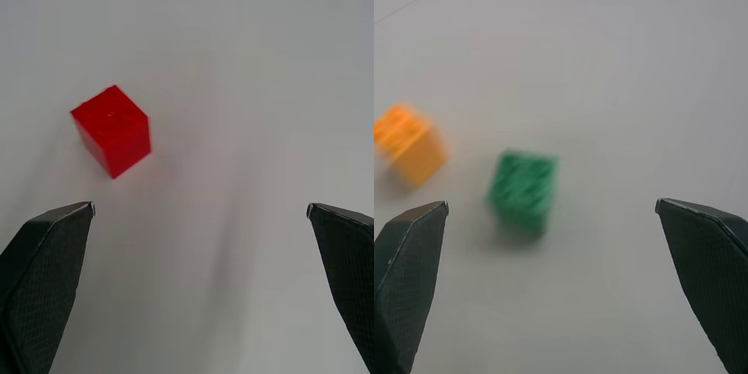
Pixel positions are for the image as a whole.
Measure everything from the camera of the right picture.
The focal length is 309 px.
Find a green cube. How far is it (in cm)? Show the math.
Pixel: (524, 189)
Opposite edges: (490, 186), (551, 199)
Size in pixels = sqrt((551 - 490)^2 + (199 - 186)^2) = 62 px
Real size ≈ 3.3 cm
Depth = focal length * real size / size in pixels = 309 * 3.3 / 62 = 16.4 cm
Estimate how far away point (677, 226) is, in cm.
8.9
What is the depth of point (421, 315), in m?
0.07
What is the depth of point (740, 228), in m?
0.07
